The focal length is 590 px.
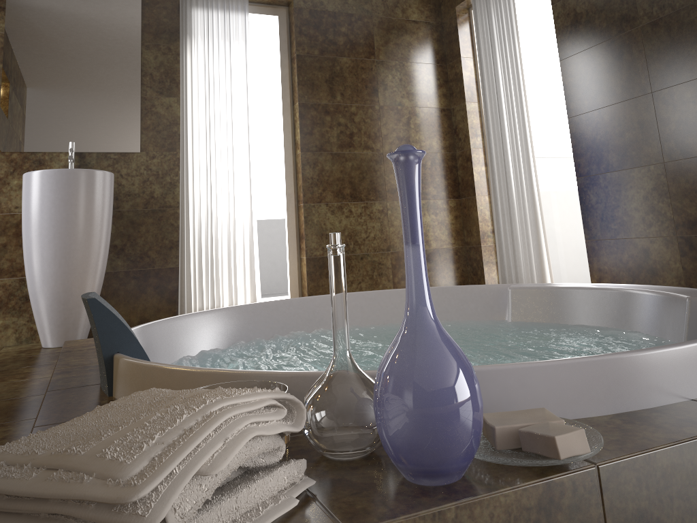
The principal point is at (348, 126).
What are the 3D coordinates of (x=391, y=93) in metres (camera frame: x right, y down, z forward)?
(0.32, -0.25, 4.46)

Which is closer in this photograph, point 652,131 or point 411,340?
point 411,340

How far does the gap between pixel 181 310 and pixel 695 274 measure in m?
2.75

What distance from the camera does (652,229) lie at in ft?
9.68

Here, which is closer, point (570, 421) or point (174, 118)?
point (570, 421)

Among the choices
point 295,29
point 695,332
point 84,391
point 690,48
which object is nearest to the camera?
point 84,391

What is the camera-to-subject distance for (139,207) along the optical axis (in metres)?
3.59

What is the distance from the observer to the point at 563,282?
164 inches

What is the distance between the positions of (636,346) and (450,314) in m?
0.92

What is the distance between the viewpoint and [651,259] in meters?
2.95

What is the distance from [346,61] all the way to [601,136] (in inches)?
74.0

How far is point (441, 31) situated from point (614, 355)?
4006mm

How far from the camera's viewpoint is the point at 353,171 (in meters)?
4.20

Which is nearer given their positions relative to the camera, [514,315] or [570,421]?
[570,421]

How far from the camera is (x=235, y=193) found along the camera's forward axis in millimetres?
3831

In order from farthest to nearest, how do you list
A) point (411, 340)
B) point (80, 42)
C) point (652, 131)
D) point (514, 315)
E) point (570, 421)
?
point (80, 42)
point (652, 131)
point (514, 315)
point (570, 421)
point (411, 340)

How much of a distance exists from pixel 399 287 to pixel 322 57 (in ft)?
5.70

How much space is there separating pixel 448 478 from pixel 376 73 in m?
3.85

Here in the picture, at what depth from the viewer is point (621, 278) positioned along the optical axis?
312 cm

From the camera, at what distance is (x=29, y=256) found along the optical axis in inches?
119

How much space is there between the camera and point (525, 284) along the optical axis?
244cm

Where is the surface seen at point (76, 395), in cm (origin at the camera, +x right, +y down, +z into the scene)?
(-60, 59, 129)

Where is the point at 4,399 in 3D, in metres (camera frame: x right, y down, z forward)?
(-1.10, 0.87, 1.88)
